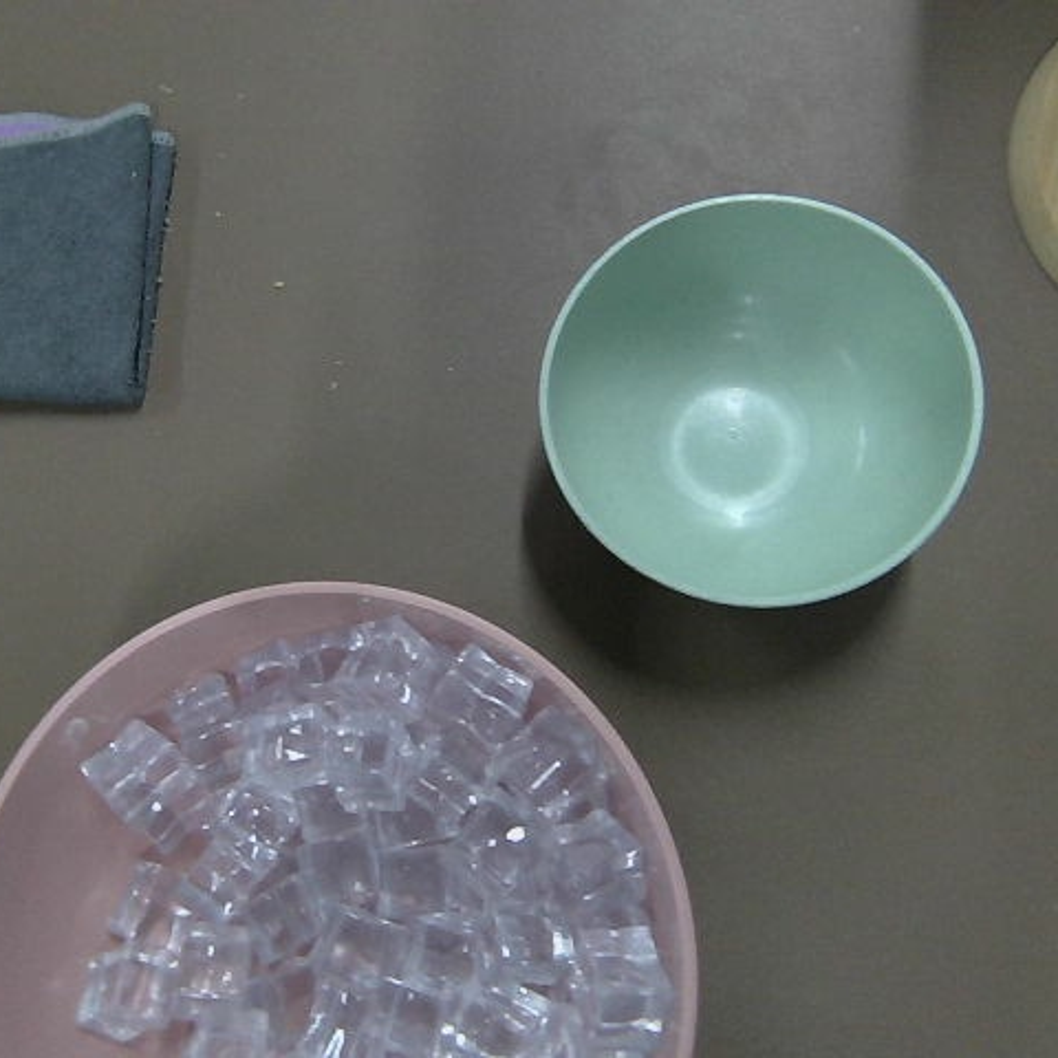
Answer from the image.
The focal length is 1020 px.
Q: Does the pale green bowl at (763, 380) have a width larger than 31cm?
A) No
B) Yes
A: A
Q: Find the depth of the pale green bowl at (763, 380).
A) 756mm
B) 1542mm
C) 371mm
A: C
